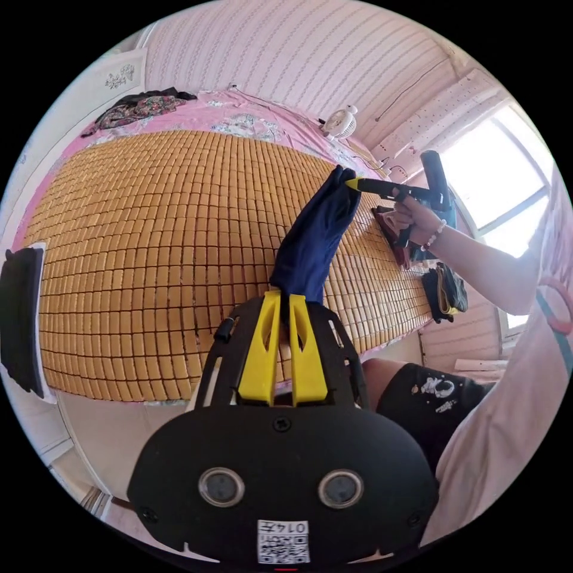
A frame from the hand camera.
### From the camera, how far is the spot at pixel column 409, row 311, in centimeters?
The spot at pixel column 409, row 311 sits about 52.0 centimeters away.

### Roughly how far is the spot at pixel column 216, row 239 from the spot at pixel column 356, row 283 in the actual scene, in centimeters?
Estimated: 35.4 centimeters.

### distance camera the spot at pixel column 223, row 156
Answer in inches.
The depth is 14.9 inches.

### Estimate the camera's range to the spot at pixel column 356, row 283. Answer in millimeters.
I'd say 432 millimeters.

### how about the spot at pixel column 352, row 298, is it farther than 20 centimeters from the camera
yes

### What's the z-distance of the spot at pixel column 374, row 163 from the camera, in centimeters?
Maybe 93.1 centimeters.

